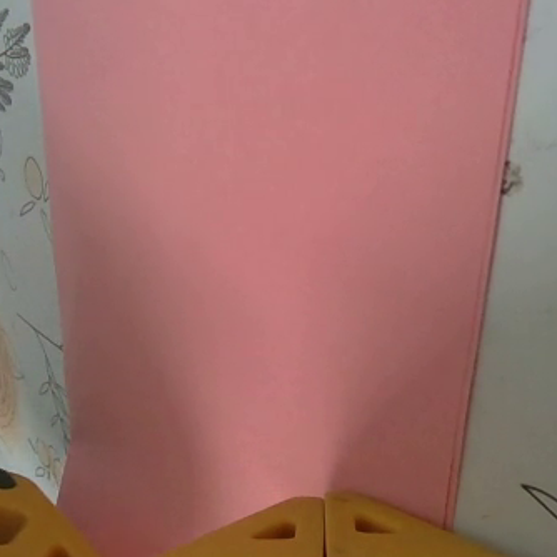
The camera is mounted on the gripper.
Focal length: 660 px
Q1. To point the jaws dead-on at the paper at (x=274, y=190), how much should they move horizontally and vertically in the gripper's own frame in mm? No need to be exact. Return JSON. Count right and up as positive.
A1. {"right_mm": -7, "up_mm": 48}

Q2. How far ahead of the fingertips, along the approach axis, is the paper at (x=274, y=190) in mm? No need to be exact. Return JSON.
A2. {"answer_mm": 6}

